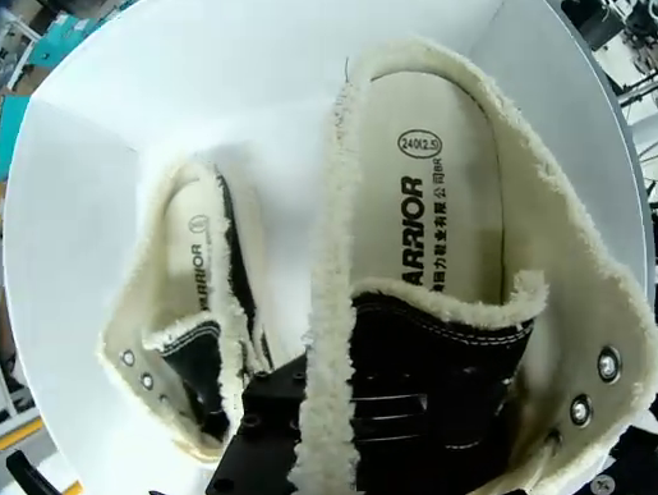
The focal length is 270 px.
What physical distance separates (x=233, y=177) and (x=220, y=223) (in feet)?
0.138

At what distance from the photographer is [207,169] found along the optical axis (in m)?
0.164

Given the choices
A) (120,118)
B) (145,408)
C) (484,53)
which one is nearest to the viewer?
(145,408)

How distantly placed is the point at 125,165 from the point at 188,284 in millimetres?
141

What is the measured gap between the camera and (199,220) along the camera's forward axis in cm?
17.4

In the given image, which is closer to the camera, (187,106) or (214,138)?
(187,106)

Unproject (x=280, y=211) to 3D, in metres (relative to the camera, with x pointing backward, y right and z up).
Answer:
(-0.197, -0.036, 0.026)

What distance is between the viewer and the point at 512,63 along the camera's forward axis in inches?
7.84

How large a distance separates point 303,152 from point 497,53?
0.256 metres

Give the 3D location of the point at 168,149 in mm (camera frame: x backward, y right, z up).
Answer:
(-200, -144, 89)

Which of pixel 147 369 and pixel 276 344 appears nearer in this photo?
pixel 147 369

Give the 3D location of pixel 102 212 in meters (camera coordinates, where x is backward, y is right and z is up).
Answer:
(-0.169, -0.193, 0.031)

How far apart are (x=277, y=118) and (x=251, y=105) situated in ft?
0.083

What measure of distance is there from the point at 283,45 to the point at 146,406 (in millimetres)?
224

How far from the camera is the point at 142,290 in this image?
14.0 centimetres

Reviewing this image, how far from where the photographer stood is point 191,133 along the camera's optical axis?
19.9cm

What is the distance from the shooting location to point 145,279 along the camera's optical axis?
14.6 centimetres

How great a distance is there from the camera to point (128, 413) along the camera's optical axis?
0.154 m

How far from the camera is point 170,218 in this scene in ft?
0.576

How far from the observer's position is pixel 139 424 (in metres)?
0.154

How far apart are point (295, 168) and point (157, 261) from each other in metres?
0.123

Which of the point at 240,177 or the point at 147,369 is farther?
the point at 240,177

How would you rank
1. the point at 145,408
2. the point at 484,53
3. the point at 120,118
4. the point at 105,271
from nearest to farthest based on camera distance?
the point at 145,408 < the point at 120,118 < the point at 105,271 < the point at 484,53
